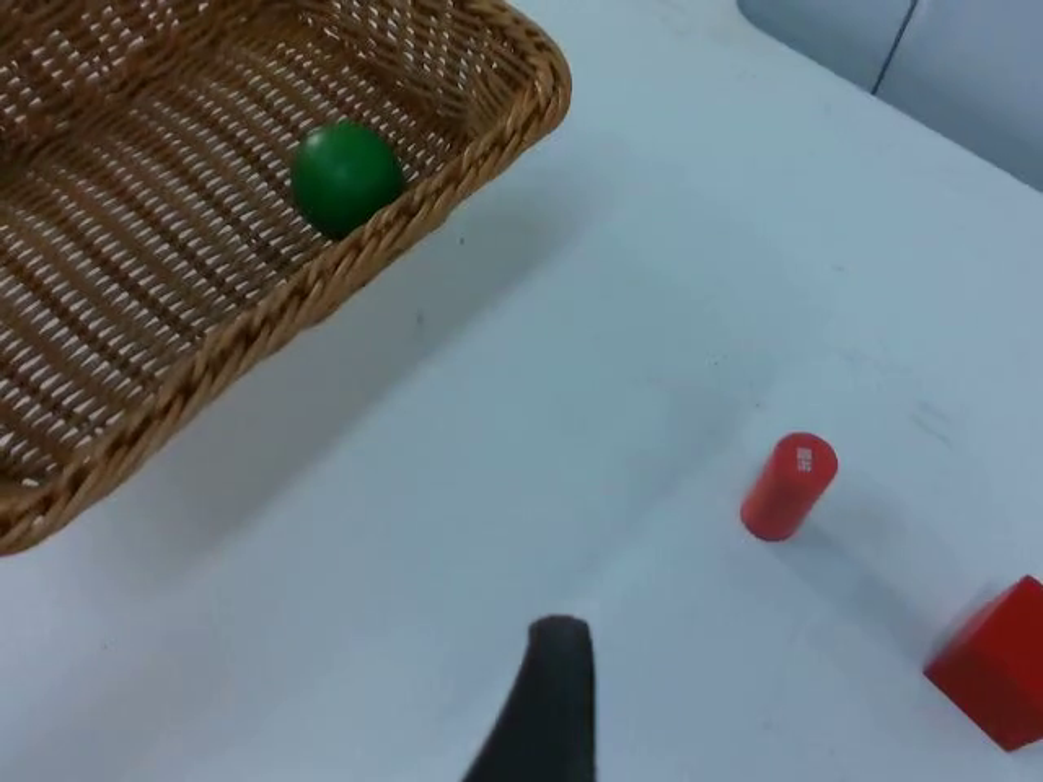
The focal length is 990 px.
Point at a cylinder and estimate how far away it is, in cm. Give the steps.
Pixel: (791, 486)
Opposite edges: (763, 469), (813, 504)
Span in pixels = √((813 - 763)² + (504 - 469)²) = 61 px
Physical span ≈ 2.7 cm
Distance = focal length × physical span / span in pixels = 990 × 2.7 / 61 = 43.8 cm
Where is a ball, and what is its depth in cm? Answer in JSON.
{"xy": [346, 178], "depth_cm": 45.7}
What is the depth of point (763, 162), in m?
0.627
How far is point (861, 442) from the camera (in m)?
0.526
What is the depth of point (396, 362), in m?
0.535
